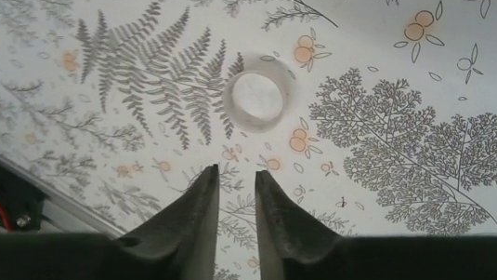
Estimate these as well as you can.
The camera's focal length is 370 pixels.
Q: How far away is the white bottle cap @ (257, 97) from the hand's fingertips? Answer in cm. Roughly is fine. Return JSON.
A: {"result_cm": 10}
